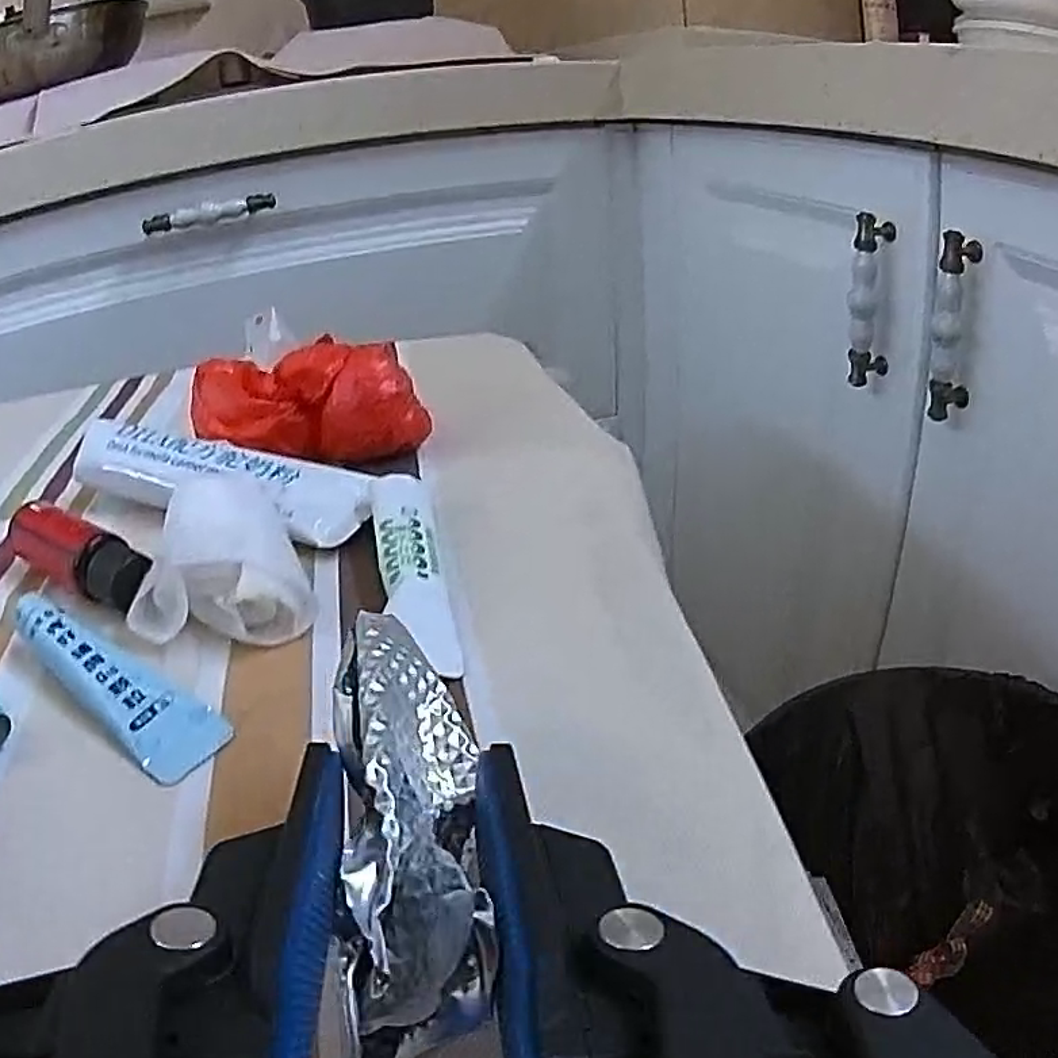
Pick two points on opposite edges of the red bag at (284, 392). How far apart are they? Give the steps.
True size ~ 9.5 cm
Edges: (193, 381), (427, 411)
Size in the image = sqrt((427 - 193)**2 + (411 - 381)**2) = 236 px
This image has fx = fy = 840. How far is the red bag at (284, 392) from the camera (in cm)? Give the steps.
Depth = focal length * true size / size in the image = 840 * 9.5 / 236 = 33.8 cm
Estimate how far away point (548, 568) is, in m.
0.247
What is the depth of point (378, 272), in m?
0.746
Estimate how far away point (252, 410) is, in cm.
31.6
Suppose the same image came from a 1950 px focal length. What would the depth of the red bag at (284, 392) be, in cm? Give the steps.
Depth = focal length * true size / size in the image = 1950 * 9.5 / 236 = 78.5 cm
